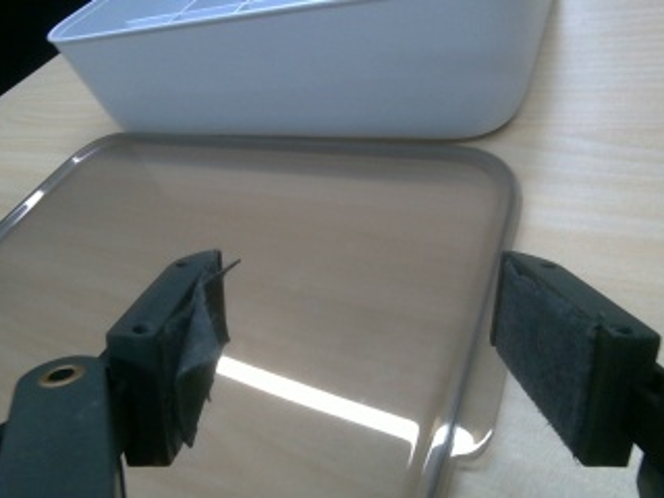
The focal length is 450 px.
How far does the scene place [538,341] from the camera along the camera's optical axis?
83mm

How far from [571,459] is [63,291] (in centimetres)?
24.3

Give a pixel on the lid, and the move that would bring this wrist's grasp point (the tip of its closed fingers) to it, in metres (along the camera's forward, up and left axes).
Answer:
(274, 239), offset (0.112, 0.011, 0.034)

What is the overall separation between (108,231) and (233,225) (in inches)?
3.27

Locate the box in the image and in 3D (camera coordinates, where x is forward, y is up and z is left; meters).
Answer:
[326, 71], at (0.225, 0.089, 0.003)

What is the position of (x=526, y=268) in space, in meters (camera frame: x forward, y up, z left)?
(0.087, -0.004, -0.037)

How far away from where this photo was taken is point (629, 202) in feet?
0.620

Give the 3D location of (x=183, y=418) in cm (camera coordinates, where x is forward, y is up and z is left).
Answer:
(7.3, -2.8, 2.4)

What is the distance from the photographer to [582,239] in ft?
0.599

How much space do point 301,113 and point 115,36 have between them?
112 millimetres

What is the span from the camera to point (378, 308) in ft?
0.607

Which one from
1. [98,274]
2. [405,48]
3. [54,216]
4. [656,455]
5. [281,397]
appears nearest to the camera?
[656,455]

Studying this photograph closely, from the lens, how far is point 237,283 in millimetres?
212

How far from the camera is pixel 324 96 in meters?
0.239

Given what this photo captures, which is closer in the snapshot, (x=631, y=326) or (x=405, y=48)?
(x=631, y=326)

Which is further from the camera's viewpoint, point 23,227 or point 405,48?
point 23,227

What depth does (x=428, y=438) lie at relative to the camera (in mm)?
148

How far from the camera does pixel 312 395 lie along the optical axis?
0.167m

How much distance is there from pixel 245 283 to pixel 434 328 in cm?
8.9
